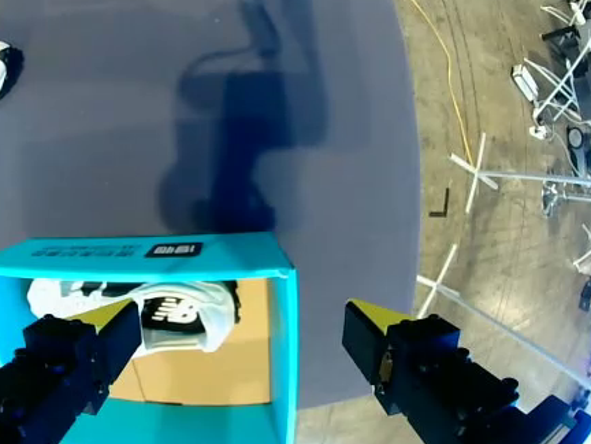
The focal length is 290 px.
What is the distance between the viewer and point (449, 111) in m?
1.302

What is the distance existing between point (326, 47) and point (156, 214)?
320mm

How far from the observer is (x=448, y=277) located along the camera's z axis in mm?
1475

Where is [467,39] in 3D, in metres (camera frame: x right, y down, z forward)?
(1.110, -1.034, 1.266)

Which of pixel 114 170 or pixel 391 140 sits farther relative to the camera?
pixel 391 140

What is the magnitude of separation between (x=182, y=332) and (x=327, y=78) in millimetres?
364

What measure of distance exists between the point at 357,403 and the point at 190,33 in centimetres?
196.6

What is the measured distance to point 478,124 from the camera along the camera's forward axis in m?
1.358

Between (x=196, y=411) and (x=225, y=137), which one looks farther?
(x=196, y=411)

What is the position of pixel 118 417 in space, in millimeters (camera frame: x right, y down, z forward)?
(-261, 329, 323)

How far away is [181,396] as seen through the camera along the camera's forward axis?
0.380 meters

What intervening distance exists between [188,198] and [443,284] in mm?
1558

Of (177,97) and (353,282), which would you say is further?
(353,282)

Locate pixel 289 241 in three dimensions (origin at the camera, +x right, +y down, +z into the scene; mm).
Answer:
(-8, 26, 377)

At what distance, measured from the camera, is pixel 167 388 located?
1.225 feet

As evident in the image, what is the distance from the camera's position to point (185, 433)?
326 mm

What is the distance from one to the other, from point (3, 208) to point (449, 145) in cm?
168.8

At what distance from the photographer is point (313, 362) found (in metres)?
0.425

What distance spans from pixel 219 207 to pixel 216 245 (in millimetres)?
68

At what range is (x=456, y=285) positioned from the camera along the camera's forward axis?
150.7 cm

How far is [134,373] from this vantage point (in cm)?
35.8
